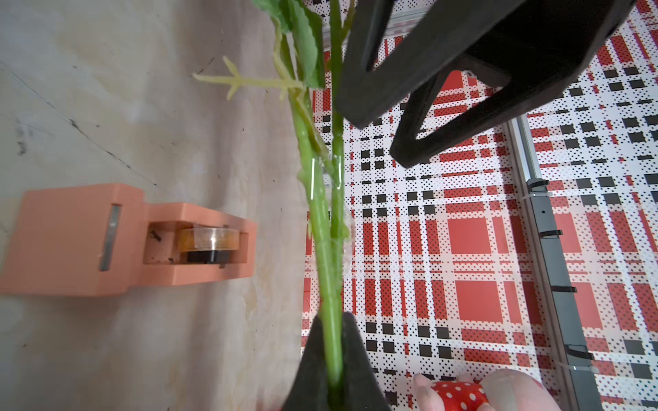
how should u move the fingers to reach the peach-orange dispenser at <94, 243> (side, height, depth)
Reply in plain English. It's 4.0 in left, 1.2 in up and 0.6 in forward.
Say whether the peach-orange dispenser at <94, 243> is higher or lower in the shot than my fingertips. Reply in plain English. In the shot, the peach-orange dispenser at <94, 243> appears higher than the fingertips.
